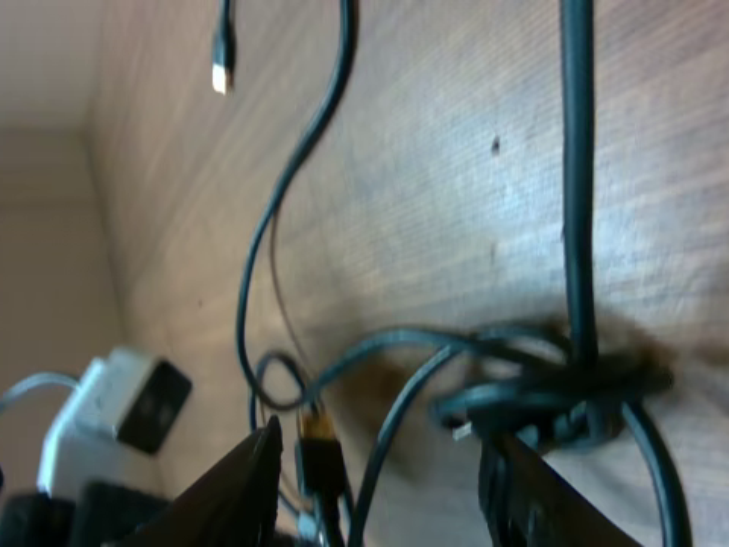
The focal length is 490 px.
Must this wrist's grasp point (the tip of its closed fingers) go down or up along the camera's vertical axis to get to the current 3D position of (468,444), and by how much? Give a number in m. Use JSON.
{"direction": "down", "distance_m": 0.032}

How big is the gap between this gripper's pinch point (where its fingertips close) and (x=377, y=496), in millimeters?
177

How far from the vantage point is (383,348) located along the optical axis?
0.23 meters

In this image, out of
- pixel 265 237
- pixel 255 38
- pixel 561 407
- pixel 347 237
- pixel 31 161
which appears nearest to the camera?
pixel 561 407

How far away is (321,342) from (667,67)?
0.677 feet

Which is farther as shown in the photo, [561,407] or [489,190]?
[489,190]

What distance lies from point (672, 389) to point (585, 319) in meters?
0.04

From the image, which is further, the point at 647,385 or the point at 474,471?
the point at 474,471

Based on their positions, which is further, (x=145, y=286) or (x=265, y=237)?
(x=145, y=286)

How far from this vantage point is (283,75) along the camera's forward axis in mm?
259

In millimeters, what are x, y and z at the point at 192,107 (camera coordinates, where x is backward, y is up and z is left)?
(-375, 125, 129)

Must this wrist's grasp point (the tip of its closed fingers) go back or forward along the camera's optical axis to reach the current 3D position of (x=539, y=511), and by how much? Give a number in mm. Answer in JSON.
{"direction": "back", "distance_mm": 30}

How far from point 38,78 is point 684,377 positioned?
759 millimetres

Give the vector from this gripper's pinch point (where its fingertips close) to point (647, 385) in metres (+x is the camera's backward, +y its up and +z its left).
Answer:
(-0.027, 0.006, -0.068)

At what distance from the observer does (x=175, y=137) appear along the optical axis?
1.369 ft

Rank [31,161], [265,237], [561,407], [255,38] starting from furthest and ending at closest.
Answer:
[31,161], [265,237], [255,38], [561,407]

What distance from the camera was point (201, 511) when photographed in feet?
0.21

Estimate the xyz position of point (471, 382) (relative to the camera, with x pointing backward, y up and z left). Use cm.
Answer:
(-18.5, -4.1, -4.1)

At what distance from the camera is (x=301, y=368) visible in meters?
0.30

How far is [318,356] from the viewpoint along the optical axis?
0.28 meters

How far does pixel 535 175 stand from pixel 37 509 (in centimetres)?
20.9

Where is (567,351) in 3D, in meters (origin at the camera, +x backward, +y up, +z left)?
(-0.146, -0.024, -0.061)

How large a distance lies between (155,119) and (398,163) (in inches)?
13.50

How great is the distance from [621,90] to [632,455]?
10.1 cm

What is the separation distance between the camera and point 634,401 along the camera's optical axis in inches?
4.61

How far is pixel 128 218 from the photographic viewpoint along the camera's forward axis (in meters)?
0.61

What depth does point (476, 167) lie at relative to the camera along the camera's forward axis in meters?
0.17
